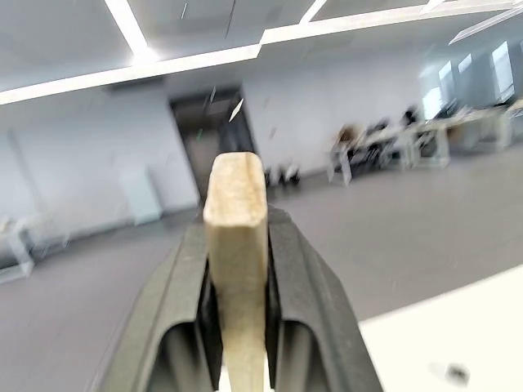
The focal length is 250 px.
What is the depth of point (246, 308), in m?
0.07
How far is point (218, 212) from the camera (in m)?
0.06
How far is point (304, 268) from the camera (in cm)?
6.3
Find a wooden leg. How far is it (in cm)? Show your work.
Position in the image: (237, 269)
Opposite edges: (209, 271), (266, 271)
Span in the image = 266 - 209 = 57 px
Physical span ~ 1.5 cm
Distance from the camera = focal length * physical span / span in the image = 250 * 1.5 / 57 = 6.6 cm
